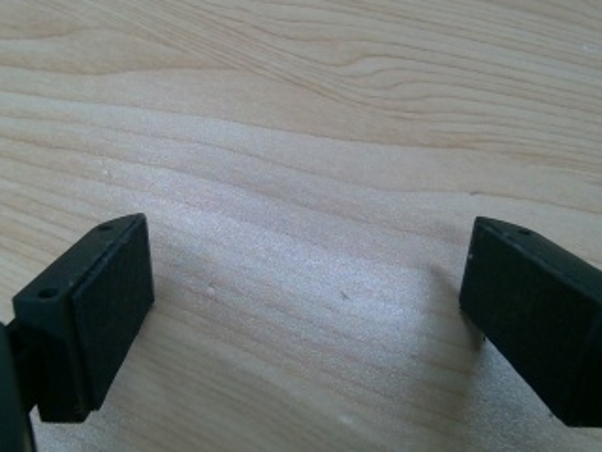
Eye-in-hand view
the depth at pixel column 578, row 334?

The z-distance from the camera to pixel column 578, row 334 is 2.9 in.

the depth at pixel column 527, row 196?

The z-distance from the camera to pixel column 527, row 196 is 6.1 in.

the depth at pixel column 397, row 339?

The z-distance from the camera to pixel column 397, row 339 is 5.3 in.

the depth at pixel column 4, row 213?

The z-distance from the camera to pixel column 4, row 213 is 5.8 in.

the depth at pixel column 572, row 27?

The z-distance from the camera to pixel column 572, row 27 is 7.4 in.

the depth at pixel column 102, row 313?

The z-distance from the camera to pixel column 102, row 313 is 3.0 in.

